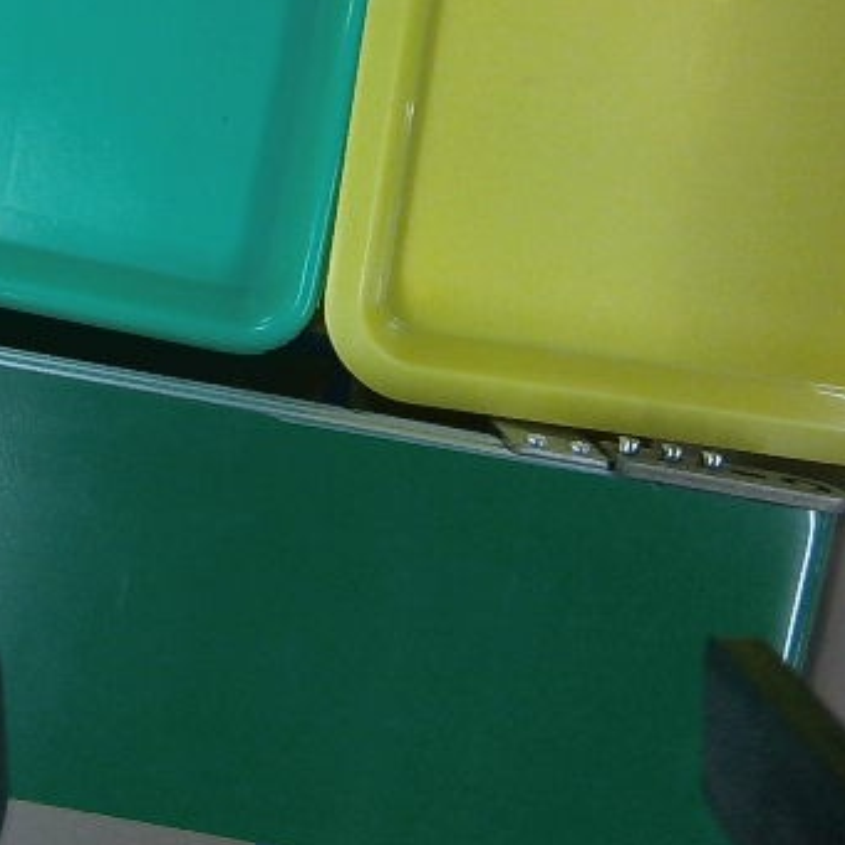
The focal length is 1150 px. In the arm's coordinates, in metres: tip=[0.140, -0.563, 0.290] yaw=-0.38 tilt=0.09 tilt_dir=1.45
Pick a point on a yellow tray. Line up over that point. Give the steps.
Yellow tray: at (697, 167)
Spot straight below the gripper: (315, 411)
Error right in the image ≈ 0.147 m
Error up in the image ≈ 0.081 m
Image right, in the arm's axes = (cos(yaw), sin(yaw)) = (cos(-0.38), sin(-0.38)) = (0.929, -0.371)
Image up, in the arm's axes = (-sin(yaw), cos(yaw)) = (0.371, 0.929)
Move = error right × image right + error up × image up = 0.147 × (0.929, -0.371) + 0.081 × (0.371, 0.929) = (0.167, 0.021) m
New position = tip + move = (0.140, -0.563) + (0.167, 0.021) = (0.307, -0.542) m
Length of the move = √(0.167² + 0.021²) = 0.168 m
Lined up already (within 0.02 m)? 0.168 ≥ 0.02, so no
